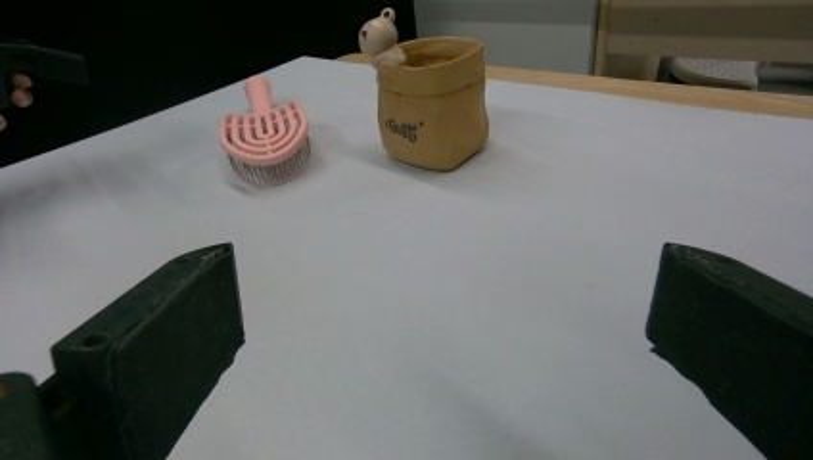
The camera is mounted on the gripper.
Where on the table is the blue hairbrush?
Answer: The hairbrush is pink, not blue; it's at the back left.
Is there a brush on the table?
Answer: Yes, there's a brush.
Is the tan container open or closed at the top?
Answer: The tan container is open at the top.
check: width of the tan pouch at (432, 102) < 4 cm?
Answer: nope
